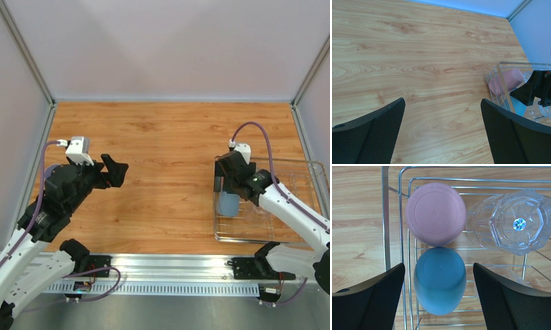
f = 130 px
more remote of the spot at pixel [485, 310] and the rack near [385, 227] ... rack near [385, 227]
the spot at pixel [393, 273] range from camera (cm) ... 11.1
the spot at pixel [338, 189] range from camera (cm) ... 23.0
lens-to-spot at pixel [532, 210] distance (cm) ... 13.2
